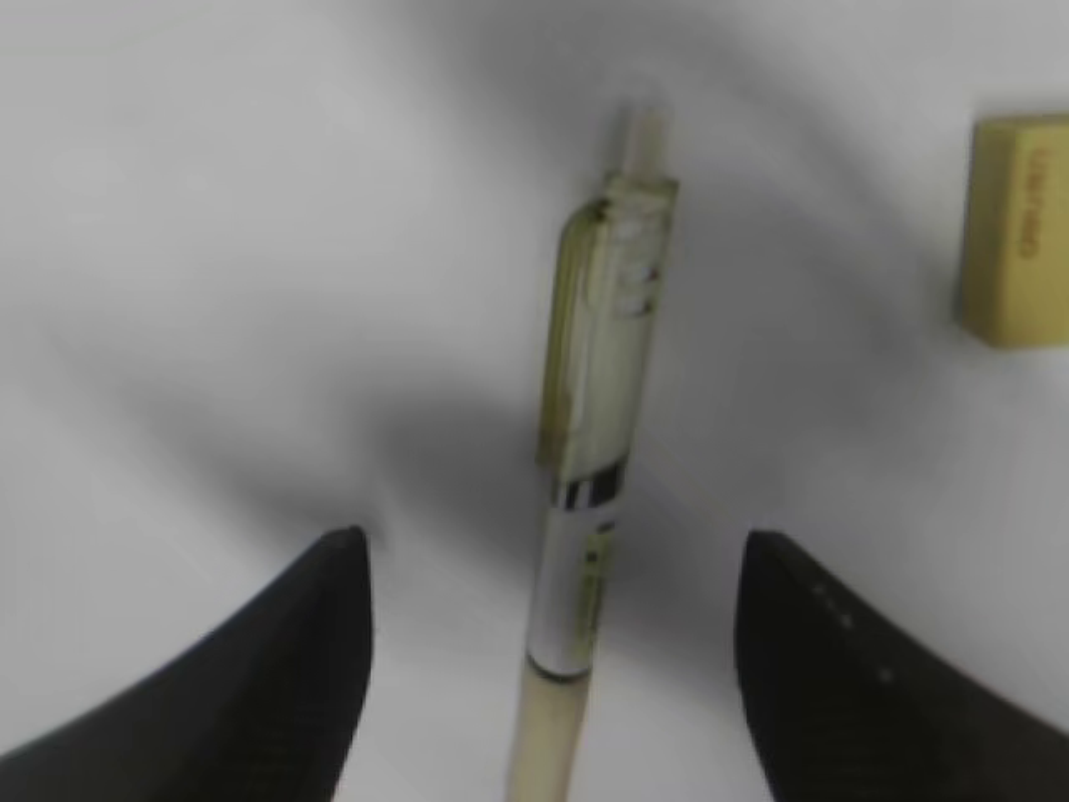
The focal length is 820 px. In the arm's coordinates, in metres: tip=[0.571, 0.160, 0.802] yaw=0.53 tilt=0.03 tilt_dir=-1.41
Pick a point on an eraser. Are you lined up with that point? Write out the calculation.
Eraser: at (1014, 263)
Going straight down, the gripper lands at: (550, 512)
Error right in the picture ~ 0.067 m
Error up in the picture ~ 0.044 m
Picture right, in the arm's axes = (cos(yaw), sin(yaw)) = (cos(0.53), sin(0.53)) = (0.863, 0.506)
Picture up, in the arm's axes = (-sin(yaw), cos(yaw)) = (-0.506, 0.863)
Move = error right * picture right + error up * picture up = 0.067 * (0.863, 0.506) + 0.044 * (-0.506, 0.863) = (0.036, 0.072) m
Goal = tip + move = (0.571, 0.160) + (0.036, 0.072) = (0.607, 0.232) m
Distance to move = sqrt(0.036**2 + 0.072**2) = 0.080 m
Lined up (within 0.02 m)? 0.080 >= 0.02, so no
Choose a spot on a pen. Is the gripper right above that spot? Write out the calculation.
Pen: at (613, 241)
Going straight down, the gripper lands at: (550, 512)
Error right in the picture ~ 0.009 m
Error up in the picture ~ 0.047 m
Picture right, in the arm's axes = (cos(yaw), sin(yaw)) = (cos(0.53), sin(0.53)) = (0.863, 0.506)
Picture up, in the arm's axes = (-sin(yaw), cos(yaw)) = (-0.506, 0.863)
Move = error right * picture right + error up * picture up = 0.009 * (0.863, 0.506) + 0.047 * (-0.506, 0.863) = (-0.016, 0.045) m
Goal = tip + move = (0.571, 0.160) + (-0.016, 0.045) = (0.555, 0.205) m
Distance to move = sqrt((-0.016)**2 + 0.045**2) = 0.048 m
Lined up (within 0.02 m)? 0.048 >= 0.02, so no
